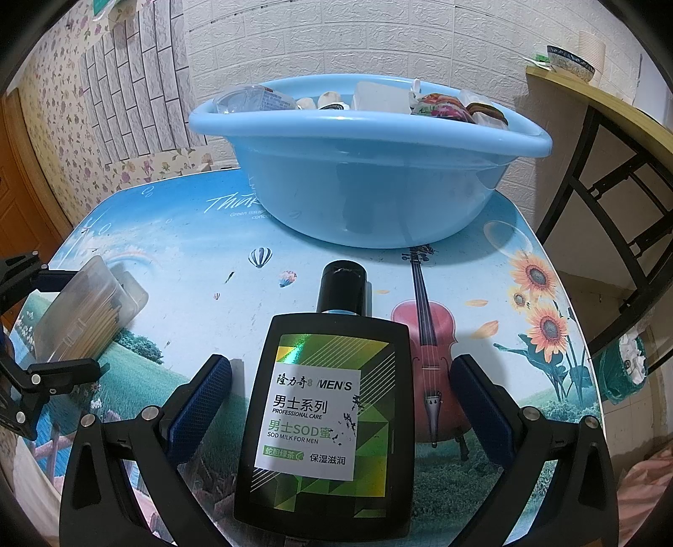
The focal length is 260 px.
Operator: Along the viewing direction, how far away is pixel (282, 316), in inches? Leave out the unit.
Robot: 4.2
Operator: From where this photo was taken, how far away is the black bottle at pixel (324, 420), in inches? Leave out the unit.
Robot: 3.1
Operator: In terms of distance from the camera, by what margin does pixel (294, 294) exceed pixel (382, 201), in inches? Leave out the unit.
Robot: 1.0
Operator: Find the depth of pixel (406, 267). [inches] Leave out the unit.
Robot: 6.1
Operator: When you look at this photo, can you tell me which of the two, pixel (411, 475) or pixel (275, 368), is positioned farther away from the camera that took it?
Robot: pixel (275, 368)
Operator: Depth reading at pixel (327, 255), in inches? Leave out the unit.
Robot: 6.3
